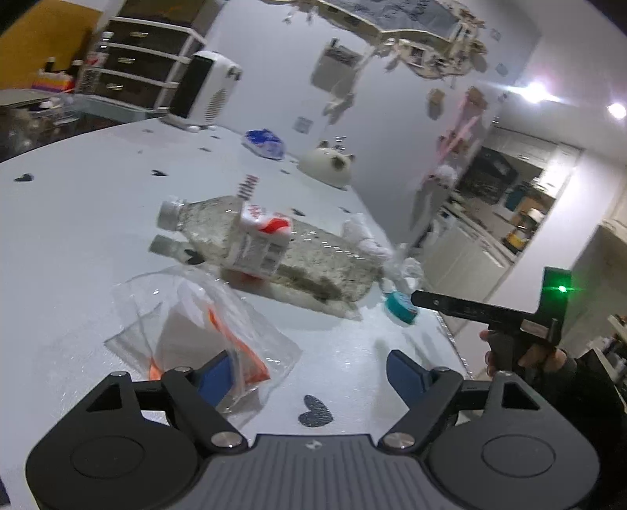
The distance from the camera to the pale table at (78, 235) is 7.7 in.
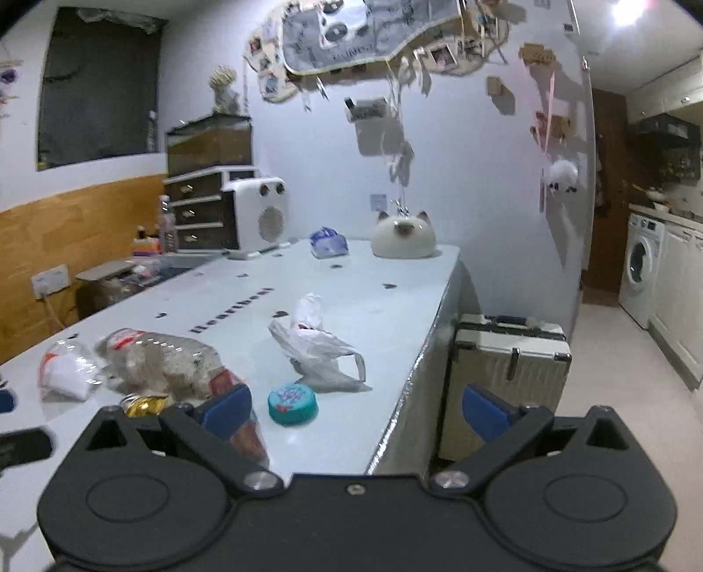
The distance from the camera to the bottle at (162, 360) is 11.9 in.
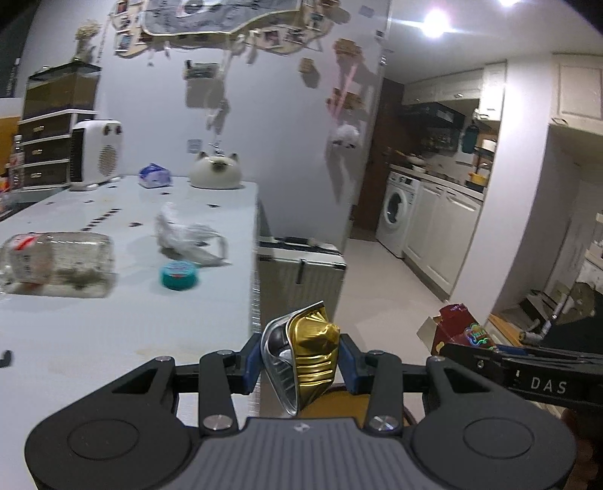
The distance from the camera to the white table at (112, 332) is 8.9 in.
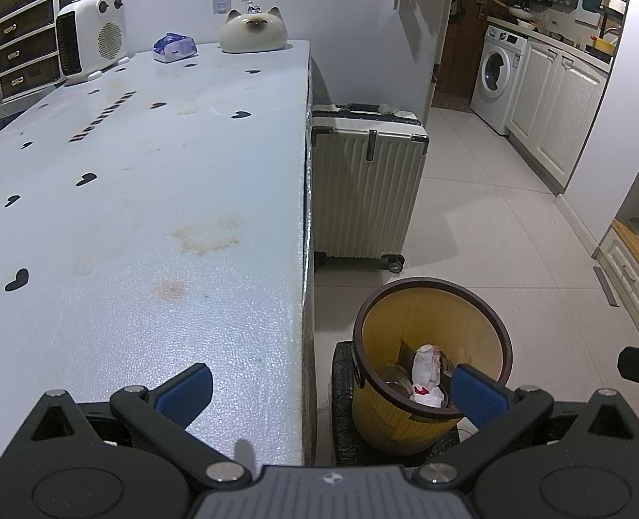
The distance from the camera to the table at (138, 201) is 12.3 in.
